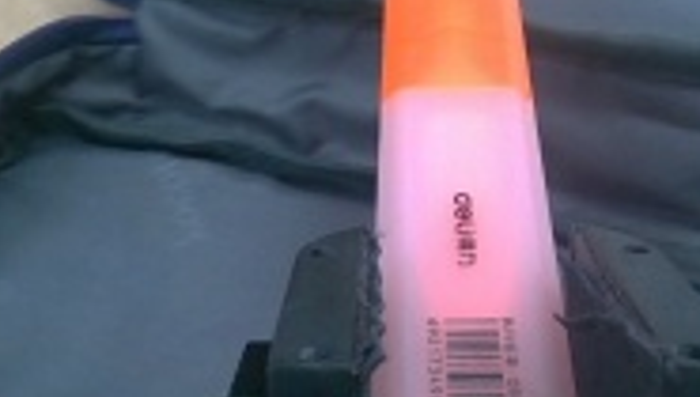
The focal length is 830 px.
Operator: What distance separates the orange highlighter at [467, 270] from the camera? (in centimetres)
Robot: approximately 10.4 centimetres
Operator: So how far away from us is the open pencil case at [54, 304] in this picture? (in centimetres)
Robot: approximately 18.6 centimetres
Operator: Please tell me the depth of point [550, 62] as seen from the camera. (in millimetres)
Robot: approximately 190 millimetres
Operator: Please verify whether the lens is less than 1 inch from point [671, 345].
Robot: no
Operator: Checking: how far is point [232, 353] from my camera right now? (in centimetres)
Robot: approximately 17.9 centimetres
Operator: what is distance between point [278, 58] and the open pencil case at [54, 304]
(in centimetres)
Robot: approximately 8.1 centimetres
